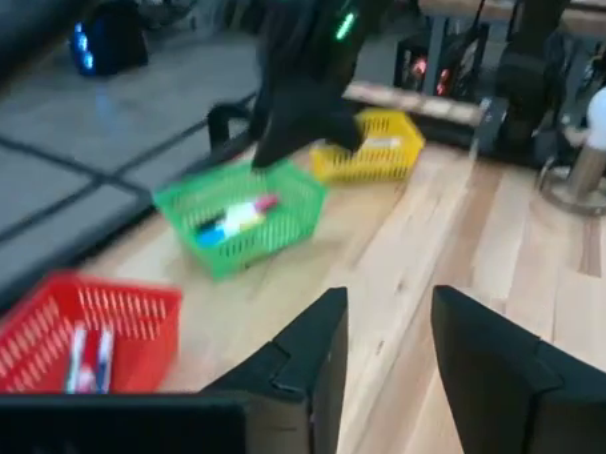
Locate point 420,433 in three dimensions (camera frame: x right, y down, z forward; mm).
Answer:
(86, 152, 307)

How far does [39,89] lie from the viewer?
3.27 metres

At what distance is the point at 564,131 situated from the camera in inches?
22.69

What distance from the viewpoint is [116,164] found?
2412 millimetres

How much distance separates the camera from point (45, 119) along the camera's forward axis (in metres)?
2.88

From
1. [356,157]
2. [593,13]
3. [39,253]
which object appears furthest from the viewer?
[39,253]

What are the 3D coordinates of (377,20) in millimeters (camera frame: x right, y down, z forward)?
(54, -149, 308)

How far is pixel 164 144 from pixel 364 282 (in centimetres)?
237.8

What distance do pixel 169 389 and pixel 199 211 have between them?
209 mm

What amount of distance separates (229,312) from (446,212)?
0.29 metres

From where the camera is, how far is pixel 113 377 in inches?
13.93

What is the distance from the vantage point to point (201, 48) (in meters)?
4.06

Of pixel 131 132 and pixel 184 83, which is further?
pixel 184 83

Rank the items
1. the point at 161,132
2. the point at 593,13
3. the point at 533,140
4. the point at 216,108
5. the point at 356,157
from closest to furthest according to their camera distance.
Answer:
the point at 356,157 < the point at 533,140 < the point at 216,108 < the point at 593,13 < the point at 161,132

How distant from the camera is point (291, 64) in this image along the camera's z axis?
12.12 inches

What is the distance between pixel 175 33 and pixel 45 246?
3.15 metres

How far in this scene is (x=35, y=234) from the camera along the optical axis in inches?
77.09

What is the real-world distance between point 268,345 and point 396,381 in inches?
11.74

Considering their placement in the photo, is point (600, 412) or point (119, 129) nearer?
point (600, 412)

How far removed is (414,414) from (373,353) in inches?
2.47

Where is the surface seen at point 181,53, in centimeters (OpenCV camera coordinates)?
(-104.9, -152.1, 394.7)

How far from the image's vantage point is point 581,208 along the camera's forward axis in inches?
20.03

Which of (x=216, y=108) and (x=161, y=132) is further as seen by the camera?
(x=161, y=132)
